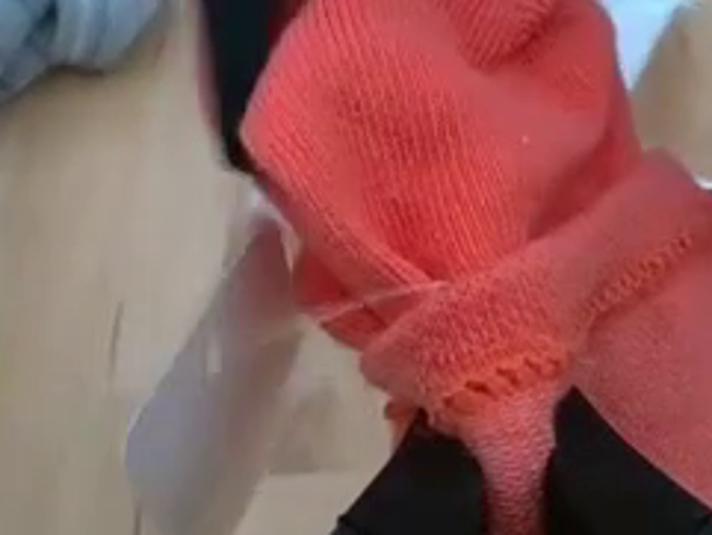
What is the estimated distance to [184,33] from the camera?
0.42m

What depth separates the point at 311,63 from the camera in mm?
99

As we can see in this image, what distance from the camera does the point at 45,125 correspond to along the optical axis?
389 millimetres

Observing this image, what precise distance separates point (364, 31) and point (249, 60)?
0.01 meters

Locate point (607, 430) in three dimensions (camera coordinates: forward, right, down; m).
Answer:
(0.093, 0.025, 0.016)

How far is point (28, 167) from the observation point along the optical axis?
37.6cm

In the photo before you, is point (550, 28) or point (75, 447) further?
point (75, 447)

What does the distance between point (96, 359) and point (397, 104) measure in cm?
24.3

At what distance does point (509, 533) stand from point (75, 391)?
0.25m

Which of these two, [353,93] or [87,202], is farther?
[87,202]

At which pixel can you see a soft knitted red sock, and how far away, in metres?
[530,297], 0.094 metres

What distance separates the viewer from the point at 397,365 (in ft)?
0.32

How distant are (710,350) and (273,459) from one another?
0.651 feet

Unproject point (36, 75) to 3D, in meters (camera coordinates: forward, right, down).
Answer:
(0.397, -0.129, -0.078)

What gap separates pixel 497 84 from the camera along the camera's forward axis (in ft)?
0.34

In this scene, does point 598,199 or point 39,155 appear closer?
point 598,199

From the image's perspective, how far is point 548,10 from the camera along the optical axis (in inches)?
4.26

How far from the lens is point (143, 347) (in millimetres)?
321
